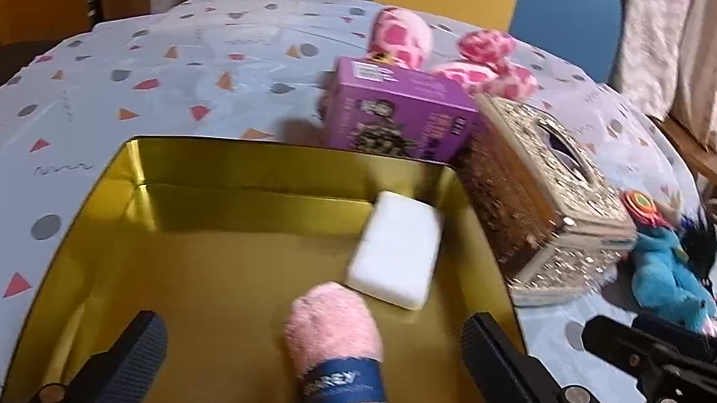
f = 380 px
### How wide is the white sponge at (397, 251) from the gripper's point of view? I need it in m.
0.059m

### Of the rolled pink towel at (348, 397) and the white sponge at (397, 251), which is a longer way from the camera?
the white sponge

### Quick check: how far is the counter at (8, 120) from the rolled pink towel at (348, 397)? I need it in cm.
51.2cm

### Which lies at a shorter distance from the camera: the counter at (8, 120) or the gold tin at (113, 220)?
the gold tin

